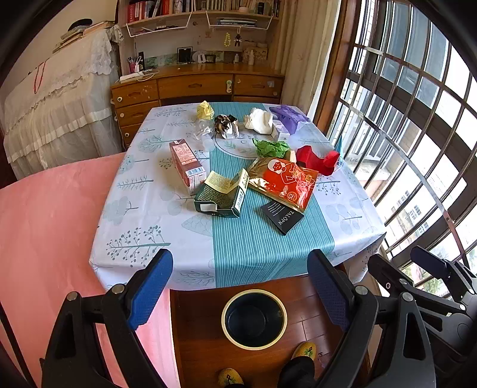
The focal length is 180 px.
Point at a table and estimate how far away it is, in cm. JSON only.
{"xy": [167, 227], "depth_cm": 31.4}
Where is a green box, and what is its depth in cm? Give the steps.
Location: (221, 194)
Edge pixels: (201, 185), (245, 196)
Apparent size = √((245 - 201)² + (196 - 185)²) = 45 px
Actual size ≈ 8.7 cm
Distance = focal length × actual size / apparent size = 180 × 8.7 / 45 = 34.8 cm
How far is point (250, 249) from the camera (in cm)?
30.1
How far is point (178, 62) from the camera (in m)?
1.142
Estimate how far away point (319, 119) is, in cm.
100.1
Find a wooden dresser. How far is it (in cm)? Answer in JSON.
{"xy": [197, 87], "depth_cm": 99.0}
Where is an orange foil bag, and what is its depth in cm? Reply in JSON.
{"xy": [286, 182], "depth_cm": 37.6}
